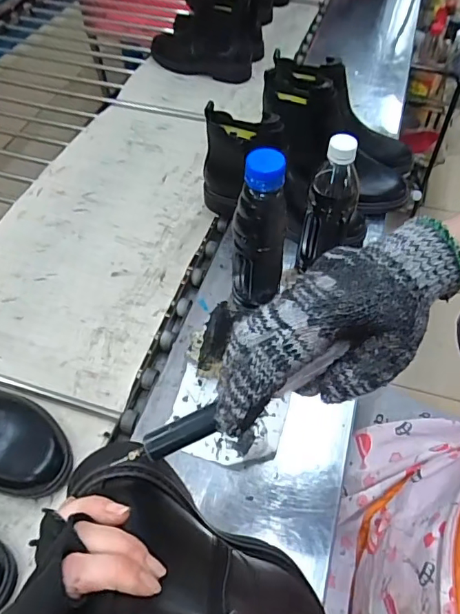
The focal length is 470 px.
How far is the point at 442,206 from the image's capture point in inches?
62.32

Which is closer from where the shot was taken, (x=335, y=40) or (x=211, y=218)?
(x=211, y=218)

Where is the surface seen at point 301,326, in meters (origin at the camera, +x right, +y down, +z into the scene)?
(0.041, 0.011, 0.270)

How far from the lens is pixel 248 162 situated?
0.463m

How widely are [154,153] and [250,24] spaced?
39.8 centimetres

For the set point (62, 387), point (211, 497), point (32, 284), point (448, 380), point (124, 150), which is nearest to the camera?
point (211, 497)

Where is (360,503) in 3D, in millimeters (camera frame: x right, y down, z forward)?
(137, 205, 506)

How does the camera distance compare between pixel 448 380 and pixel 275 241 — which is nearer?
pixel 275 241

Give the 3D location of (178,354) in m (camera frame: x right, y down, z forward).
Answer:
(-0.063, 0.058, 0.590)

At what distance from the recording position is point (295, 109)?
657mm

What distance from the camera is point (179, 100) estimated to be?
37.94 inches

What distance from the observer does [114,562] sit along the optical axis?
241 millimetres

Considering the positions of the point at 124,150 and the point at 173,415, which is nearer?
the point at 173,415

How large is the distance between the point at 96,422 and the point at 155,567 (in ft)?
1.141

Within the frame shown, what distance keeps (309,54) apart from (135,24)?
476 millimetres

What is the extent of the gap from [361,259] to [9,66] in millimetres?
1098

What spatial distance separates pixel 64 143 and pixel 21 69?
33.0 cm

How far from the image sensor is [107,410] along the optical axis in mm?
591

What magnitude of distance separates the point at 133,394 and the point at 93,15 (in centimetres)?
114.7

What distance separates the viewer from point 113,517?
10.60 inches

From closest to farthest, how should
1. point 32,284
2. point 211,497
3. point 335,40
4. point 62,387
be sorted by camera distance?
point 211,497, point 62,387, point 32,284, point 335,40

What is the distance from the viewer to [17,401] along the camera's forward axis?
0.554m

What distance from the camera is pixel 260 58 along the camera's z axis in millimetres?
1015
